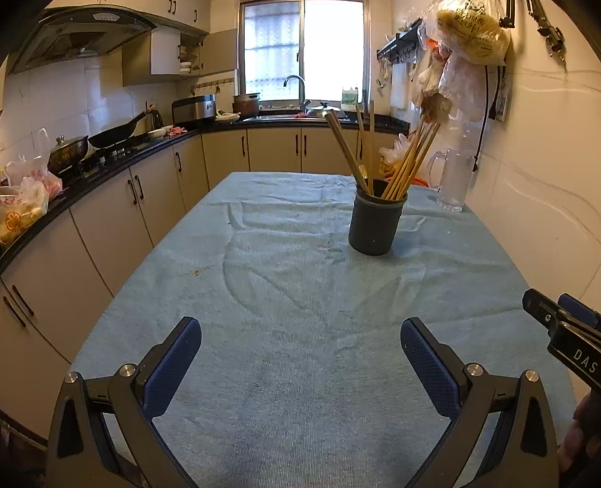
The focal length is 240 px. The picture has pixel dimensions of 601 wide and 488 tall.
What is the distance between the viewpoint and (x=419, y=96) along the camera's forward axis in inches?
33.40

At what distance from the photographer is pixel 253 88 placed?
180.3 cm

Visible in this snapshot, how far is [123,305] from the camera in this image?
25.5 cm

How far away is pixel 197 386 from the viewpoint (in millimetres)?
185

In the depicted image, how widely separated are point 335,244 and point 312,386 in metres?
0.234

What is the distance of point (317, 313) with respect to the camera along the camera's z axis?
269 mm

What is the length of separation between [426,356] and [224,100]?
225.5 cm

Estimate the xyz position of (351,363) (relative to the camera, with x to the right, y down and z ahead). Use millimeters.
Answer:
(52, 121, 214)

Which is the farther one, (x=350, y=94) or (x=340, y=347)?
(x=350, y=94)

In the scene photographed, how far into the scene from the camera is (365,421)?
161 millimetres

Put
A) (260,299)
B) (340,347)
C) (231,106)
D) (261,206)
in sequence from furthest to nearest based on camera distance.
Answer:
(231,106) > (261,206) > (260,299) > (340,347)

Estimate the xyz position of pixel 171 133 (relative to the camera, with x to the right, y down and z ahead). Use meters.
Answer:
(-0.866, -0.750, 1.294)

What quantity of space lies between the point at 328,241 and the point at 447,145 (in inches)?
33.40

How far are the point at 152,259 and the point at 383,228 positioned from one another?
14.60 inches

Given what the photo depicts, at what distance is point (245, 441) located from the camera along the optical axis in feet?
0.473

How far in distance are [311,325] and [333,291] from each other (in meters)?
0.061

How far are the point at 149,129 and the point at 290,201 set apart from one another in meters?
1.663

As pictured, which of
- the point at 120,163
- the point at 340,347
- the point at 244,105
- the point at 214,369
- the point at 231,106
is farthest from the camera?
the point at 231,106

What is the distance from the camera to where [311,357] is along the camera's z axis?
0.221 metres

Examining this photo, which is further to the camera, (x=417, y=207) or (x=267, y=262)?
(x=417, y=207)

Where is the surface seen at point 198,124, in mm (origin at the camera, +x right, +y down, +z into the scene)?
(-729, -859, 1432)

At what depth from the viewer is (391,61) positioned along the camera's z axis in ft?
4.382

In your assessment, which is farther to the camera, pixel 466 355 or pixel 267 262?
pixel 267 262
